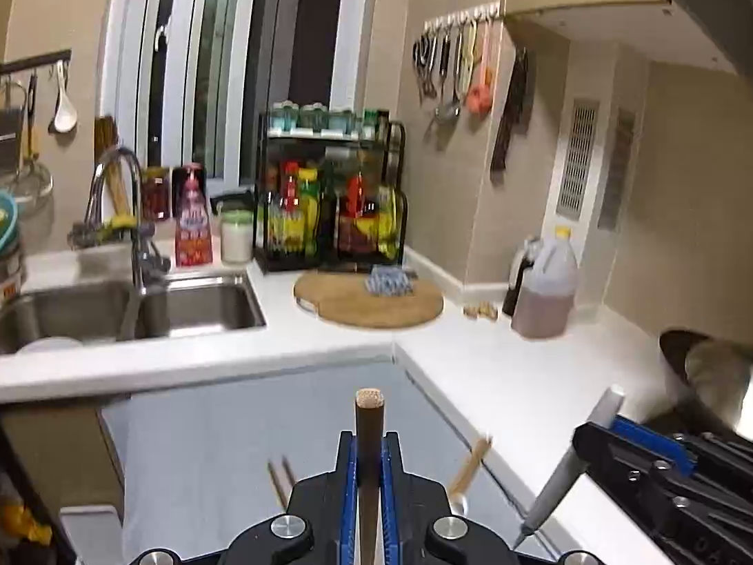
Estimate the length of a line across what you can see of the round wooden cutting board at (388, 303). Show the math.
True size ≈ 34.0 cm
Endpoints: (293, 294), (442, 309)
Size in the image = √((442 − 293)² + (309 − 294)²) = 150 px
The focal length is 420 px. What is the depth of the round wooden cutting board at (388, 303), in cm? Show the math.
Depth = focal length × true size ÷ size in the image = 420 × 34.0 ÷ 150 = 95.2 cm
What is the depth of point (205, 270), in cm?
108.8
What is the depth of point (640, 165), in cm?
80.9
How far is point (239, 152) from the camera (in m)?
1.14
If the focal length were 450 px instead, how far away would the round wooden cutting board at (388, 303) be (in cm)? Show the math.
Depth = focal length × true size ÷ size in the image = 450 × 34.0 ÷ 150 = 102.0 cm
